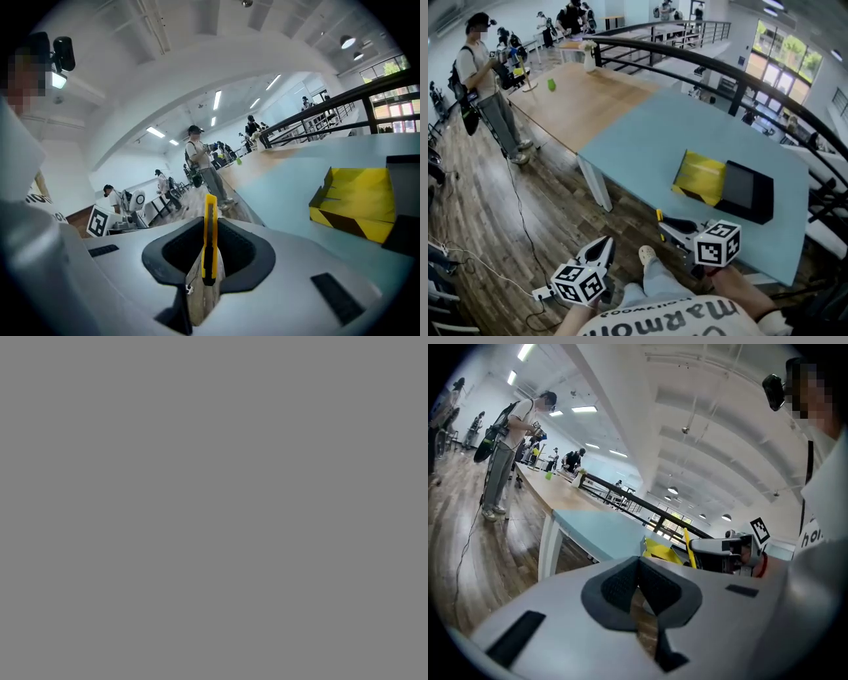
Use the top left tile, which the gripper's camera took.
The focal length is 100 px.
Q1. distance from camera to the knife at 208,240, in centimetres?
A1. 9.3

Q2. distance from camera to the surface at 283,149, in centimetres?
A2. 84.6

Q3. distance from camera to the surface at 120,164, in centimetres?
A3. 246.3

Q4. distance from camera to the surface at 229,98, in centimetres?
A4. 380.6

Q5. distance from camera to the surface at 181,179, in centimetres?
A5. 525.3

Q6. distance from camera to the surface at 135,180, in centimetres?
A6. 290.0

